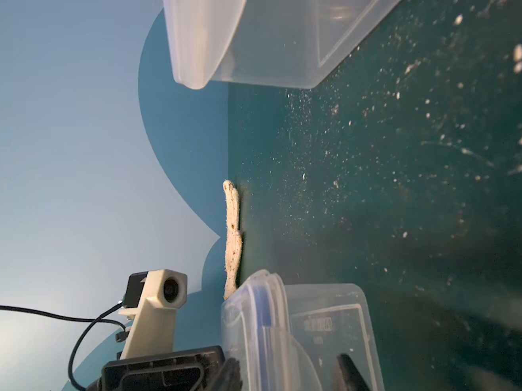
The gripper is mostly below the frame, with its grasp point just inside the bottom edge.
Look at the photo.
Before grasping the lid located at (201, 22), what lateral and vertical alignment move is needed?
(1) 1.2 in to the left, then 4.2 in down
(2) 1.2 in to the right, then 4.2 in down
(3) 1.2 in to the left, then 4.2 in up
(4) 1.2 in to the right, then 4.2 in up
Answer: 3
Please estimate how far the lid located at (201, 22) lies ahead of the gripper tips along its pointing axis.
(1) 0.7 in
(2) 1.2 in
(3) 0.4 in
(4) 2.1 in
Answer: 4
